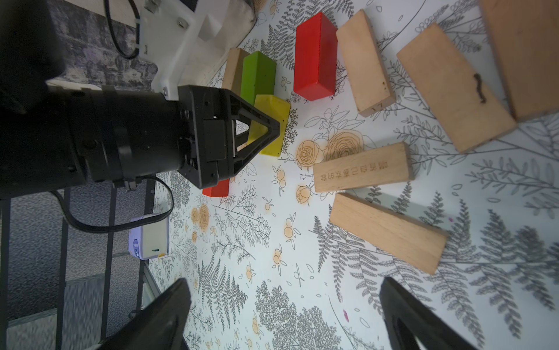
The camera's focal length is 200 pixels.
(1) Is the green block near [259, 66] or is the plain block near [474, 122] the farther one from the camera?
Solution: green block
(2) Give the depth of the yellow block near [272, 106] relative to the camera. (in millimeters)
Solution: 212
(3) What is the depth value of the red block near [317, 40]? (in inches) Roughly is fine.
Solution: 7
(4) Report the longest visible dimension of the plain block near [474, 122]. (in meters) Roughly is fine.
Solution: 0.08
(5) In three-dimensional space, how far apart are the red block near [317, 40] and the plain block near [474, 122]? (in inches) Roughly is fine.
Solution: 5
